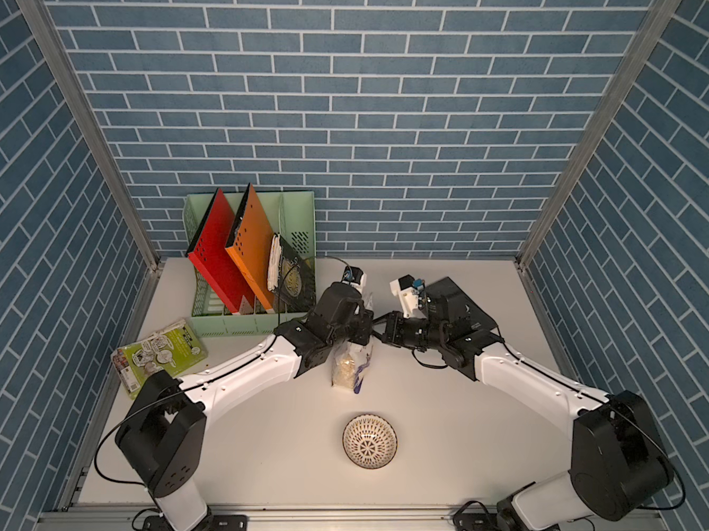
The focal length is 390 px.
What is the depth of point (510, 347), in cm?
61.5
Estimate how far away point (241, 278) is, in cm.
89.4
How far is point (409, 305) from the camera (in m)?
0.79
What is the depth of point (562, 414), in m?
0.49
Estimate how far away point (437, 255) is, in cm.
127.3
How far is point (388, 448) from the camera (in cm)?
83.6
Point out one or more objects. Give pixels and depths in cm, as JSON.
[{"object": "mint green file crate", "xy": [290, 215], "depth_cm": 105.6}, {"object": "red perforated divider", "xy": [206, 248], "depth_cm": 86.5}]
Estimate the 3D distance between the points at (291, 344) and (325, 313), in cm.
8.2
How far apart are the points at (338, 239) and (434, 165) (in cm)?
35.6
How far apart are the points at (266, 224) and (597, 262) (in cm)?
84.1
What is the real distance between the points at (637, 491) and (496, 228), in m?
0.88
